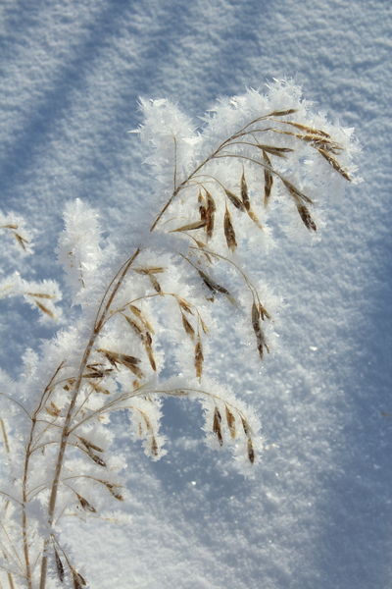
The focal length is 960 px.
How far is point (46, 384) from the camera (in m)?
0.232
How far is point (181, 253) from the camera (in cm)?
21.4
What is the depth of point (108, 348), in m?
0.230
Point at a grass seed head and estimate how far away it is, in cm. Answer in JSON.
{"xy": [229, 232], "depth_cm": 22.1}
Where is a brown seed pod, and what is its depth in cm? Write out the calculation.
Pixel: (267, 179)
Edge pixels: (265, 151), (267, 204)
Size in the image = √((267 − 265)² + (204 − 151)²) = 53 px
True size ≈ 1.2 cm
Distance from the camera = focal length × true size / size in the image = 960 × 1.2 / 53 = 21.7 cm
